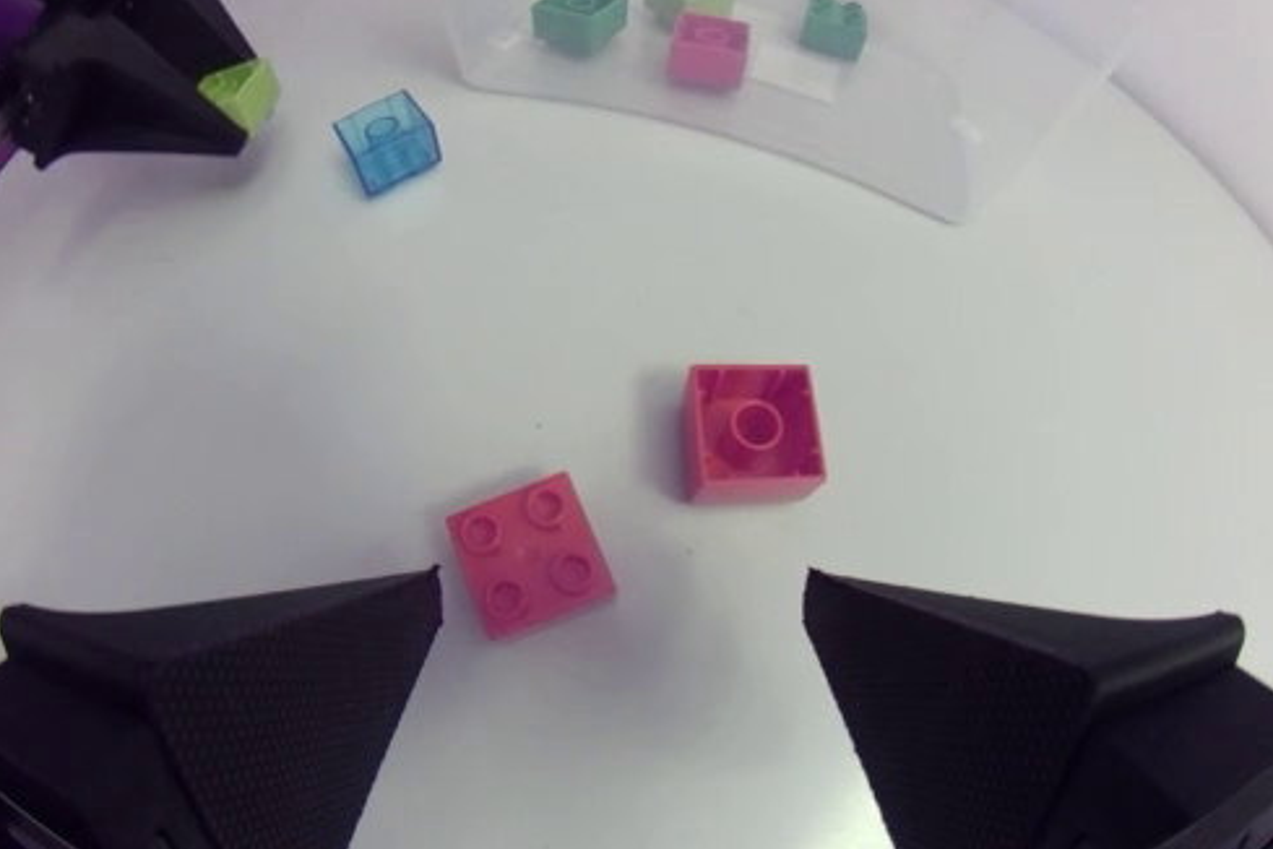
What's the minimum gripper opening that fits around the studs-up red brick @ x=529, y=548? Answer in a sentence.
The real-world width of the studs-up red brick @ x=529, y=548 is close to 3.2 cm.
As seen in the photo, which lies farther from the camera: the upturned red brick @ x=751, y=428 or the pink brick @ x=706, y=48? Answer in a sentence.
Of the upturned red brick @ x=751, y=428 and the pink brick @ x=706, y=48, the more distant from the viewpoint is the pink brick.
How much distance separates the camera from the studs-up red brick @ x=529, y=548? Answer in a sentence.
The distance between the lens and the studs-up red brick @ x=529, y=548 is 13.4 cm.
